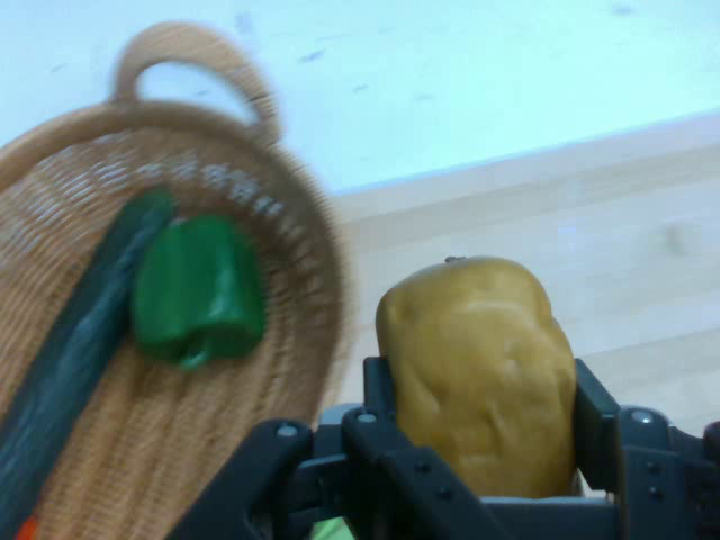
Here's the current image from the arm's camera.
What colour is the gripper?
The gripper is black.

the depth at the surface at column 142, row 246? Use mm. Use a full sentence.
The camera sees the surface at column 142, row 246 at a depth of 402 millimetres.

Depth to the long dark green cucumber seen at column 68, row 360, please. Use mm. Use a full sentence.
From where the picture was taken, the long dark green cucumber seen at column 68, row 360 is about 368 millimetres away.

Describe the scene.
A black gripper holds a lumpy yellow-brown object that looks like a potato above a pale wooden surface. To the left is a woven basket with a green bell pepper and a long dark green vegetable in it.

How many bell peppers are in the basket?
There is one bell pepper in the basket.

